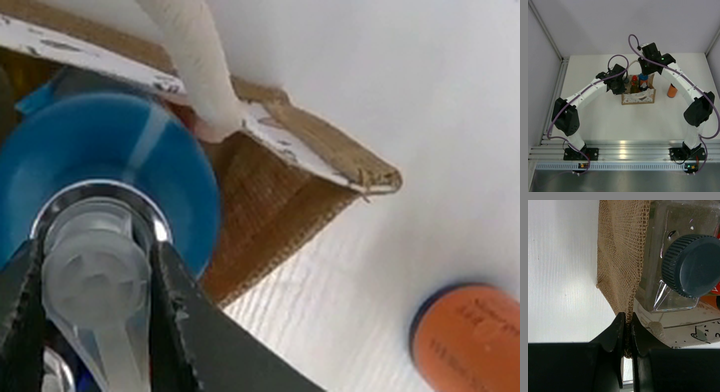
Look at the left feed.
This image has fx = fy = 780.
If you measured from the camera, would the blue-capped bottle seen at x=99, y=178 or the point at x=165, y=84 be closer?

The blue-capped bottle seen at x=99, y=178

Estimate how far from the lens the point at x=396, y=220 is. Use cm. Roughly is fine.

Approx. 38 cm

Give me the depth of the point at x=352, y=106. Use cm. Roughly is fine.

Approx. 37 cm

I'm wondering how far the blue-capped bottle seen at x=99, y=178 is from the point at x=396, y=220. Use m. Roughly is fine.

Approx. 0.24 m

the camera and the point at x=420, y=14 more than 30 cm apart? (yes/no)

Yes

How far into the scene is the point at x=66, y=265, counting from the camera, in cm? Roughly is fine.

Approx. 13 cm

